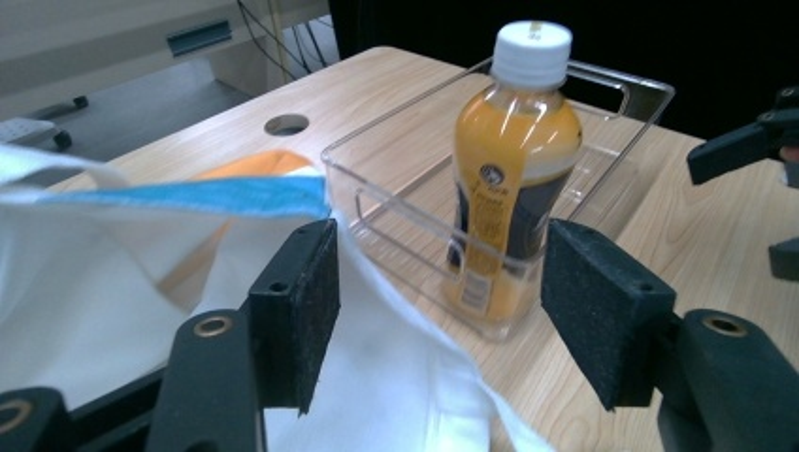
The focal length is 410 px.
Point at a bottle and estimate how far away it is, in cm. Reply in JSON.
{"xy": [517, 127], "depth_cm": 17.5}
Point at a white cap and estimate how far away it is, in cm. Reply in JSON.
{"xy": [534, 42], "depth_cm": 15.8}
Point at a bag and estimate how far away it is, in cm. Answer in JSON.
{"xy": [129, 258], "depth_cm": 23.0}
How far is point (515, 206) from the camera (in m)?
0.194
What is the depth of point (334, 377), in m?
0.204
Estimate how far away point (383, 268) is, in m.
0.302
